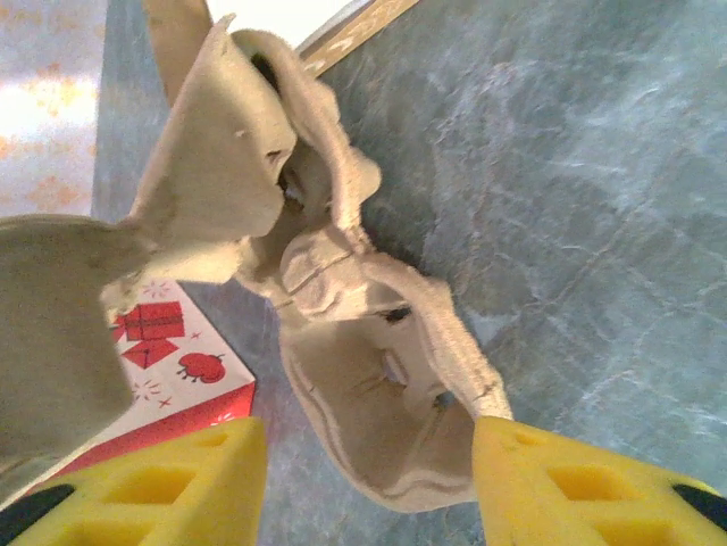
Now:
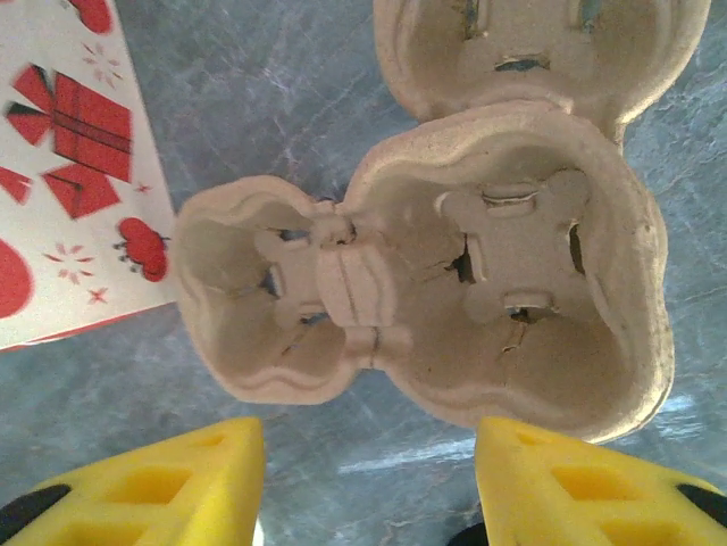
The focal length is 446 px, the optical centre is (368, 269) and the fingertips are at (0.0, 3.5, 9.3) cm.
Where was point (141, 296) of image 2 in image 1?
[200, 394]
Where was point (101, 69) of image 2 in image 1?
[155, 291]
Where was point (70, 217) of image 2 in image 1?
[142, 368]
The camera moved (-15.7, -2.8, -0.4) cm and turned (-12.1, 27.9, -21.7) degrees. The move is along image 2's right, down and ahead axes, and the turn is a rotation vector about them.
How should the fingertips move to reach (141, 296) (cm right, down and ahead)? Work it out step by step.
Match in image 1: (200, 394)
Lens distortion: small
With the camera's turn undone = (200, 394) rotated by (12.1, -27.9, 21.7) degrees = (-157, 178)
Parallax in x = -157 - 141 = -298 px
Pixels from centre = -157 - 368 = -525 px
Depth = (focal length * move right - pixels from centre * move ahead) / parallax = (446 * (-15.7) - (-525) * (-0.4)) / (-298) = (-7002.2 - 210) / (-298) = -7212.2 / (-298) = 24.2 cm
Right of the camera = (x - centre x) * depth / focal length = (141 - 368) * 24.2 / 446 = -12.3 cm
Down from the camera = (y - centre y) * depth / focal length = (296 - 269) * 24.2 / 446 = 1.5 cm
Offset = (right, down, depth) - fingertips = (-12.3, 1.5, 24.2) - (0.0, 3.5, 9.3) = (-12.3, -2.0, 14.9) cm
Is that point where the fingertips would close? no
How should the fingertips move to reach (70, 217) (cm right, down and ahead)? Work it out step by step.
Match in image 1: (142, 368)
Lens distortion: small
With the camera's turn undone = (142, 368) rotated by (12.1, -27.9, 21.7) degrees = (-273, 103)
Parallax in x = -273 - 70 = -343 px
Pixels from centre = -273 - 368 = -641 px
Depth = (focal length * move right - pixels from centre * move ahead) / parallax = (446 * (-15.7) - (-641) * (-0.4)) / (-343) = (-7002.2 - 256.4) / (-343) = -7258.6 / (-343) = 21.2 cm
Right of the camera = (x - centre x) * depth / focal length = (70 - 368) * 21.2 / 446 = -14.2 cm
Down from the camera = (y - centre y) * depth / focal length = (217 - 269) * 21.2 / 446 = -2.5 cm
Offset = (right, down, depth) - fingertips = (-14.2, -2.5, 21.2) - (0.0, 3.5, 9.3) = (-14.2, -6.0, 11.9) cm
Is that point where the fingertips would close? no
